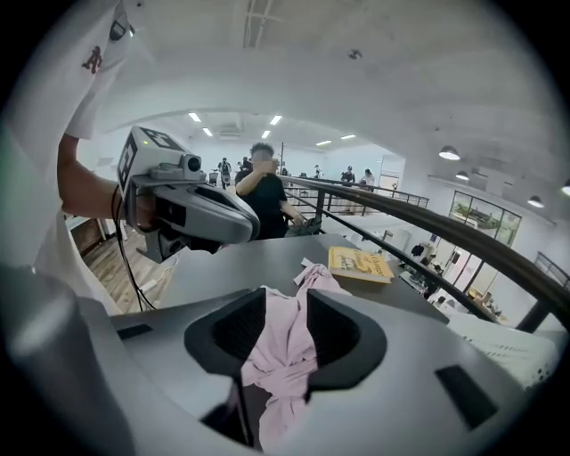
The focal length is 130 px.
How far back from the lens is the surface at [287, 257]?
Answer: 0.522 metres, roughly.
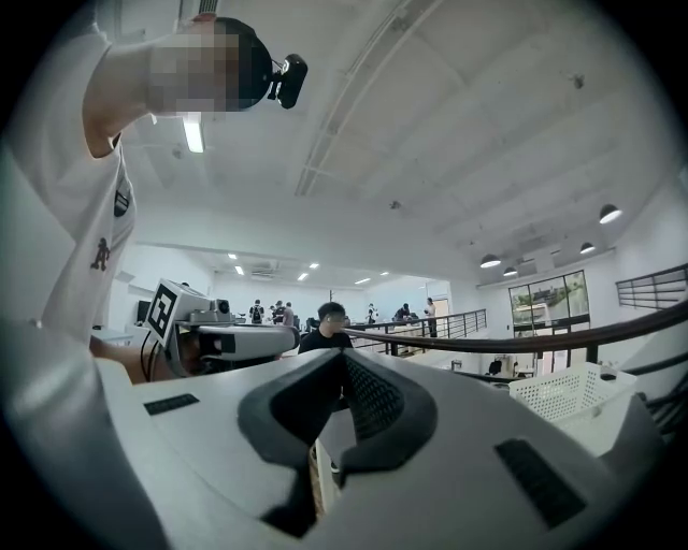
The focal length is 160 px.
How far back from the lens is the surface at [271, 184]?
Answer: 2.675 metres, roughly.
